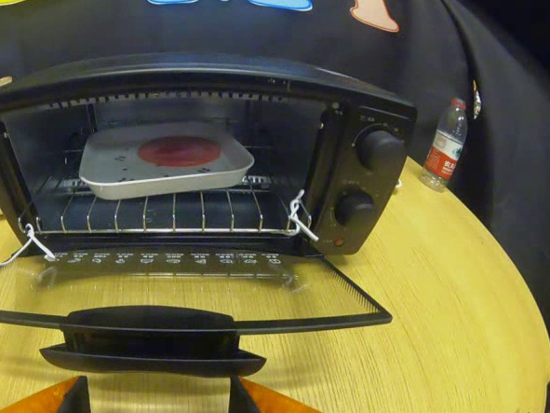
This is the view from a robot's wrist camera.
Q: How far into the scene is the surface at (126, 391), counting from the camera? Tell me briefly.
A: 13.7 centimetres from the camera.
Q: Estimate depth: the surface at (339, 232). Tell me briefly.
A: Its depth is about 26.8 centimetres.
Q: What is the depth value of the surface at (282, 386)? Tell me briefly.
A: Roughly 17.3 centimetres.
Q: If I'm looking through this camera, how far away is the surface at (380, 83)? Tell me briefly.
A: About 73.7 centimetres.
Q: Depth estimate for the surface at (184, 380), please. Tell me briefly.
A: The camera is 15.7 centimetres from the surface at (184, 380).
